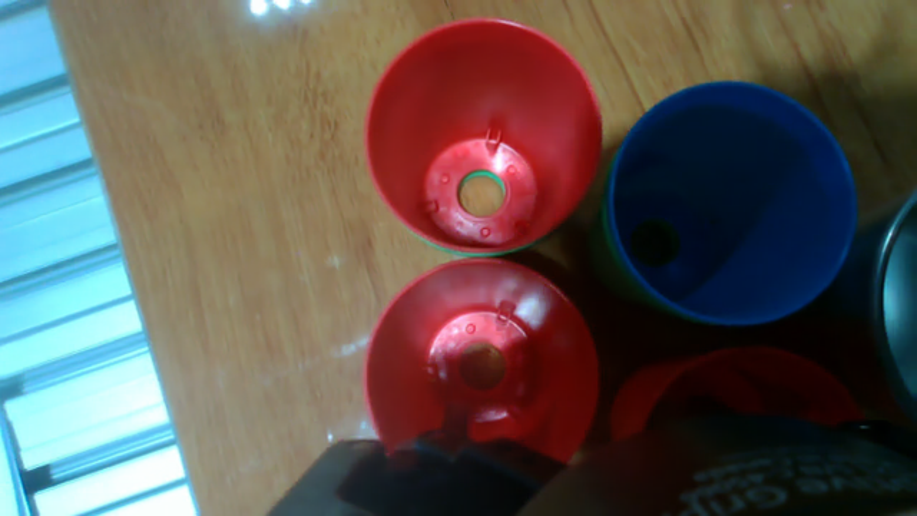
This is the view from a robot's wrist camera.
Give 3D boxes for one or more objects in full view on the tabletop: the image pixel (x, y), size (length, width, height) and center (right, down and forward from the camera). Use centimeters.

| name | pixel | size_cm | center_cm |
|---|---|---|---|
| red plastic cup | [500, 99] | [7.5, 6.5, 10.1] | [0.9, -3.9, 26.0] |
| blue plastic cup | [727, 202] | [7.3, 7.3, 10.3] | [8.8, -1.3, 25.3] |

